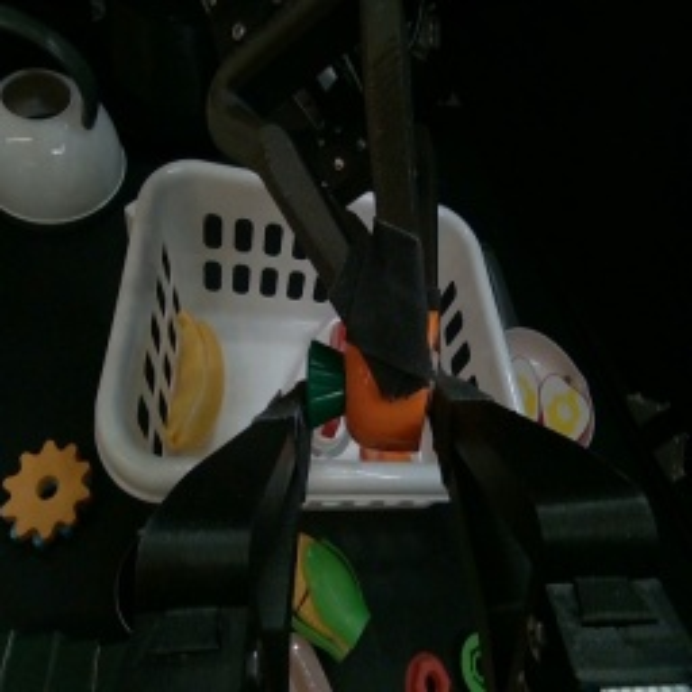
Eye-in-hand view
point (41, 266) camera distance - 38.7 centimeters
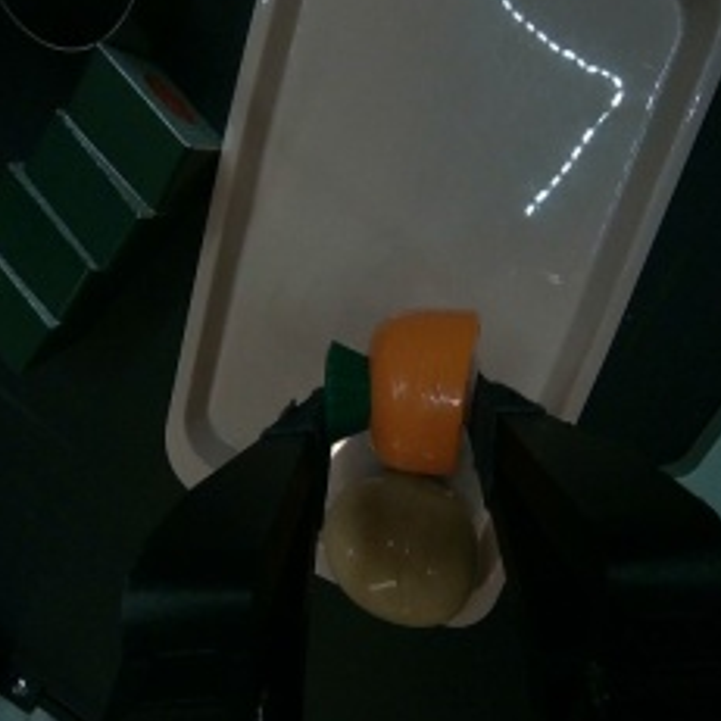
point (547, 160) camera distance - 17.6 centimeters
